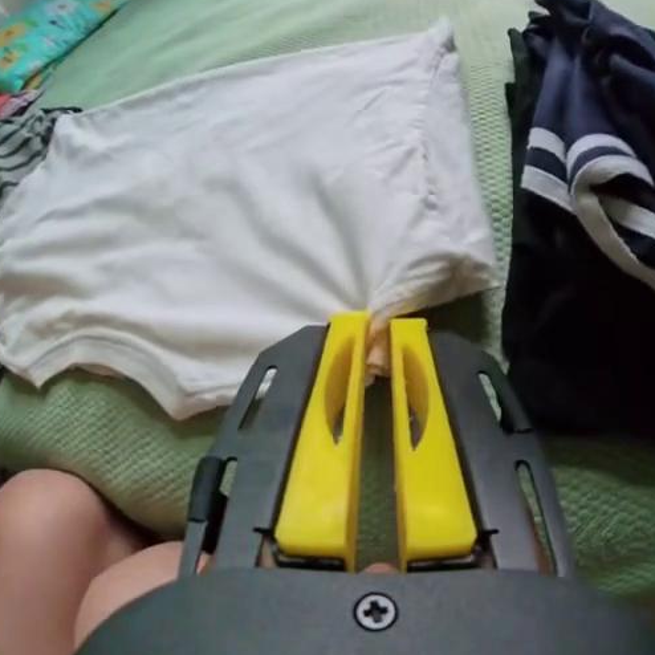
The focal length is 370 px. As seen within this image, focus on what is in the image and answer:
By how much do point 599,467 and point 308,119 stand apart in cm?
32.0

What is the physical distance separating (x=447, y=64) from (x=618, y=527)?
36.4cm

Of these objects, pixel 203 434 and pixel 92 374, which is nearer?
pixel 203 434

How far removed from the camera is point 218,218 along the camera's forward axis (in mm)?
267

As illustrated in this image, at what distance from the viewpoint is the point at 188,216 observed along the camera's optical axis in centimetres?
27.8

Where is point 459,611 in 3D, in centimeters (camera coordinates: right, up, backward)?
(1.7, -4.1, -4.1)

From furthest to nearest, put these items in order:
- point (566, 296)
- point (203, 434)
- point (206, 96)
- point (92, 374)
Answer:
point (206, 96)
point (92, 374)
point (203, 434)
point (566, 296)

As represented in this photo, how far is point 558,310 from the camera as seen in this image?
0.144 m

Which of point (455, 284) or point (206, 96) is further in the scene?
point (206, 96)

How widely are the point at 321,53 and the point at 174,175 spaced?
200mm

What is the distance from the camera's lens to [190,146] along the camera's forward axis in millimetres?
317

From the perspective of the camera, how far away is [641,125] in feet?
0.401

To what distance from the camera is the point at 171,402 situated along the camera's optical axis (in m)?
0.218

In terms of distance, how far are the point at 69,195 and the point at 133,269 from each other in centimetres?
17.7

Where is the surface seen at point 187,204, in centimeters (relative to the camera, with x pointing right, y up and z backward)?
(-11.5, 9.8, -28.4)

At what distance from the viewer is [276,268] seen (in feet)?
0.758

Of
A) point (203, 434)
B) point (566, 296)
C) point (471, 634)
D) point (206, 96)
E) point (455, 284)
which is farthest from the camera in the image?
point (206, 96)

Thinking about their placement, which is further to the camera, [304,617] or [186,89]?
[186,89]

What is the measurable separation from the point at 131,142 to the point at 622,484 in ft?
1.694

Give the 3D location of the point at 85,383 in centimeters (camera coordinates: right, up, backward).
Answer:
(-19.3, -4.3, -26.2)

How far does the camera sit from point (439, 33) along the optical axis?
0.295 metres

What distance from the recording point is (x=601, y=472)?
0.147m

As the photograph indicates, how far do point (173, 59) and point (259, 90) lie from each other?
0.853 feet
